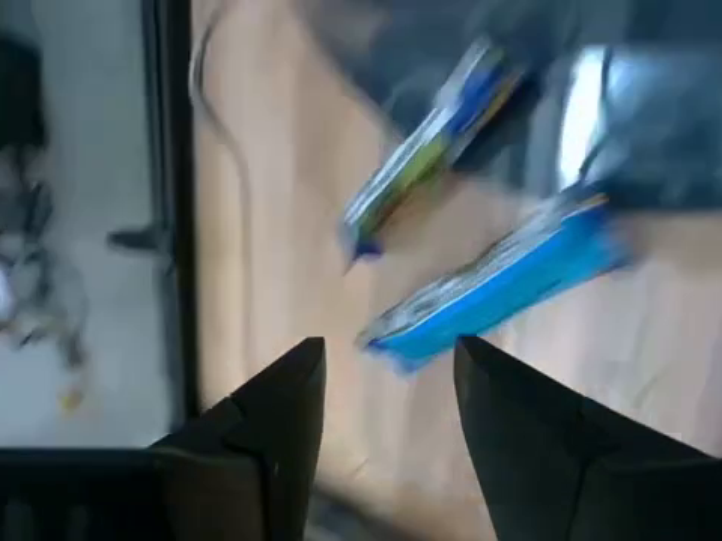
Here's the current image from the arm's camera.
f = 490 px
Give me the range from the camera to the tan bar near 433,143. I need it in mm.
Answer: Estimated at 229 millimeters.
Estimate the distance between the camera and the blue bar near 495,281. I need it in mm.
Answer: Approximately 212 millimeters.
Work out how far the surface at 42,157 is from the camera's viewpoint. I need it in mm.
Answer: 2361 millimeters, roughly.
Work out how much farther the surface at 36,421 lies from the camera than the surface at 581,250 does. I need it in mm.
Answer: Estimated 2815 millimeters.
